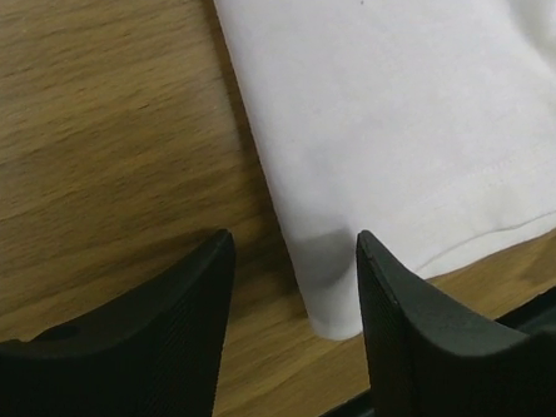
**Question:** Which is the closer of the two, point [103, 41] or the white t-shirt at [410, 63]?
[A] point [103, 41]
[B] the white t-shirt at [410, 63]
**Answer:** [A] point [103, 41]

**Question:** Which is closest to the camera between point [30, 143] and point [400, 65]?
[A] point [400, 65]
[B] point [30, 143]
**Answer:** [B] point [30, 143]

**Question:** Find the depth of point [152, 395].
[A] 1.3 cm
[B] 2.2 cm
[C] 6.9 cm
[D] 3.9 cm
**Answer:** [C] 6.9 cm

**Question:** Q: distance between point [30, 143] and the white t-shirt at [410, 63]?
[A] 11.1 cm
[B] 6.2 cm
[C] 19.8 cm
**Answer:** [A] 11.1 cm

**Question:** Compute the depth of point [283, 282] in camera coordinates.
[A] 10.0 cm
[B] 16.7 cm
**Answer:** [B] 16.7 cm

**Question:** Give me the direct distance from point [400, 65] to point [103, 41].
[A] 33.5 cm
[B] 4.4 cm
[C] 8.6 cm
[D] 17.0 cm
**Answer:** [C] 8.6 cm

